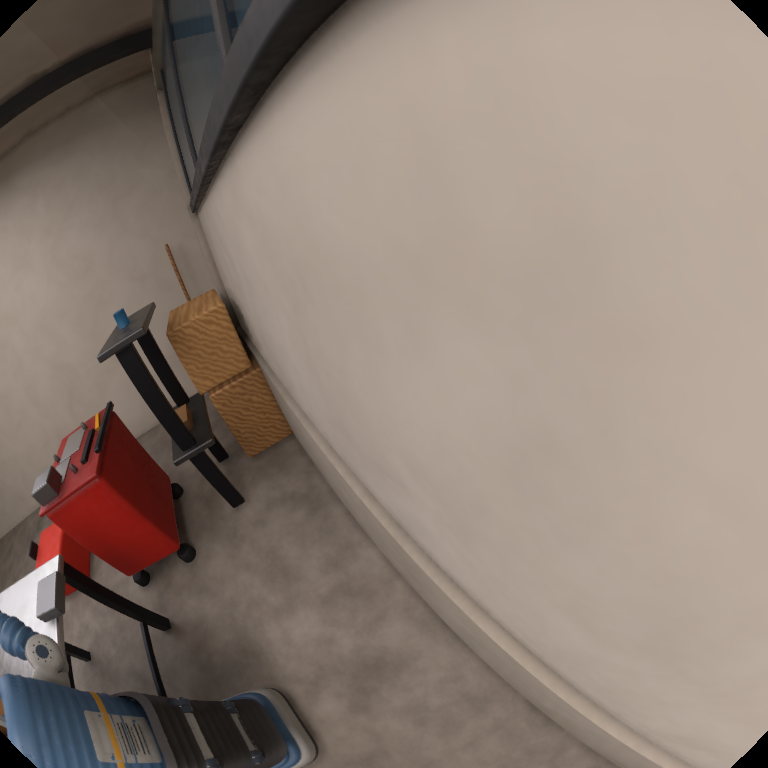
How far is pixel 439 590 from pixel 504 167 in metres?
0.878

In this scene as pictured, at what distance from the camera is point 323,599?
1.263 meters

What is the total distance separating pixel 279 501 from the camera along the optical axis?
1788 mm

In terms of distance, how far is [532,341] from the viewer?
0.585 ft

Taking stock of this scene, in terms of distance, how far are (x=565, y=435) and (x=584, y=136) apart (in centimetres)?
18.1

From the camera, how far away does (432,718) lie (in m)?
0.728

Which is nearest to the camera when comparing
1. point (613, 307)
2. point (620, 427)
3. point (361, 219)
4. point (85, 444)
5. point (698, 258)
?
point (698, 258)

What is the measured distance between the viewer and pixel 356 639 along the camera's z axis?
1.082 meters

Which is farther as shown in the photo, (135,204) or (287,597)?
(135,204)

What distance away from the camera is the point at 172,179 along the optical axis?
187.0 cm

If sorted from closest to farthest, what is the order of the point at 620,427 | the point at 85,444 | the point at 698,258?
1. the point at 698,258
2. the point at 620,427
3. the point at 85,444

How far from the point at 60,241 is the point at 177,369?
5.888 feet

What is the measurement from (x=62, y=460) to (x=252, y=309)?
1.506 metres

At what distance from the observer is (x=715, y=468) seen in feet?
0.303

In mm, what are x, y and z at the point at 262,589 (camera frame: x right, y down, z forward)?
(-648, 1096, 1325)

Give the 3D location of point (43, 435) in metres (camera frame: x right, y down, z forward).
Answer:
(-3.596, 0.544, 1.831)

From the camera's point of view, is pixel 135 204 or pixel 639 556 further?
pixel 135 204

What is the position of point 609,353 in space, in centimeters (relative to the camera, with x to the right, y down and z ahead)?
(11.9, -1.6, 13.4)

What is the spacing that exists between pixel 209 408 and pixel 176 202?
6.550 ft

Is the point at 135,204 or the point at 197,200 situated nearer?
the point at 197,200

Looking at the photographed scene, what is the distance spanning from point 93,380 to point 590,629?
363.2 centimetres

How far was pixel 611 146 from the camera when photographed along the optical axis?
7.8 centimetres

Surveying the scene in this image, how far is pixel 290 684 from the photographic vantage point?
2.966ft
